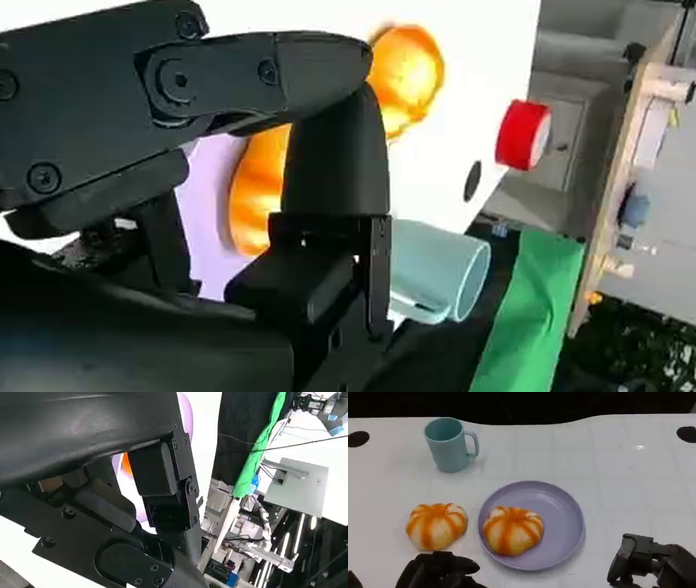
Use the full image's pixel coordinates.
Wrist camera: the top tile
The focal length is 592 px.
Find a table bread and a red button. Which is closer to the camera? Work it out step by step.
Table bread: at (405, 74), depth ≈ 43.0 cm
Red button: at (522, 134), depth ≈ 79.4 cm
Comparison: 43.0 < 79.4
Closer to the camera: table bread
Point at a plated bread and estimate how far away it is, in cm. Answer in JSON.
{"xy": [256, 194], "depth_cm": 33.0}
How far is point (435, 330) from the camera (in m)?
1.046
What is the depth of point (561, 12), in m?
2.318
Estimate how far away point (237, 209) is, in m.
0.336
